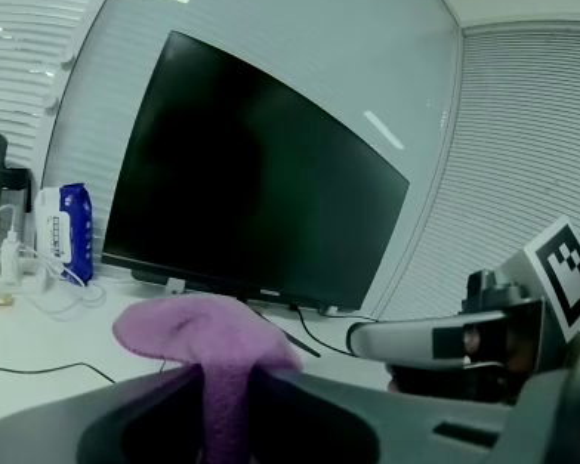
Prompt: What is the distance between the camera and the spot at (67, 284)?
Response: 0.273 metres.

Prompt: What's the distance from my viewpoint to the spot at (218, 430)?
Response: 0.066 metres.

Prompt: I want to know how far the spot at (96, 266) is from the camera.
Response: 0.357 metres.

